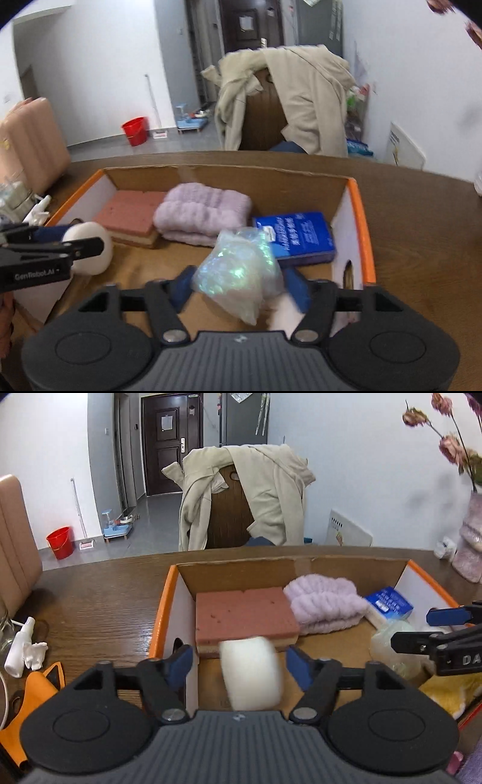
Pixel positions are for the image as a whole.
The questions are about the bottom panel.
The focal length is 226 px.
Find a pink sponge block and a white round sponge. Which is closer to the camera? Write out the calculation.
Pink sponge block: at (244, 618), depth ≈ 22.0 cm
White round sponge: at (251, 674), depth ≈ 14.5 cm
Compare the depths: 14.5 < 22.0
Closer: white round sponge
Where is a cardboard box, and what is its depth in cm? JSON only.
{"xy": [302, 568], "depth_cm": 25.2}
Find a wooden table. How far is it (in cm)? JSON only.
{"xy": [99, 597], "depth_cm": 28.8}
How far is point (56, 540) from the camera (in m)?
1.81
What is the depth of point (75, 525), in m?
1.98
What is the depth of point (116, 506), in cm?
251.9
